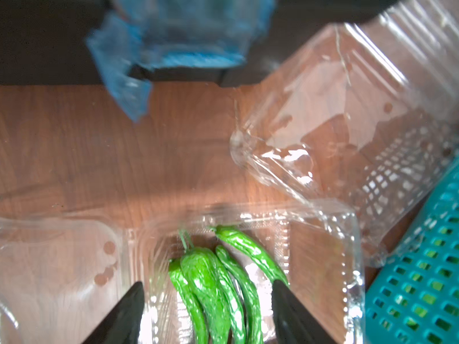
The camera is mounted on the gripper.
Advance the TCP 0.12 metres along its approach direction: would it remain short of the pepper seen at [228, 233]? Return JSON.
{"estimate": false}
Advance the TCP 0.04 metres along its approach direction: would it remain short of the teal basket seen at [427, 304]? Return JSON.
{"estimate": false}
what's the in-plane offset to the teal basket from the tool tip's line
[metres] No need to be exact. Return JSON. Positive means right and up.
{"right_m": 0.16, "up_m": -0.05}
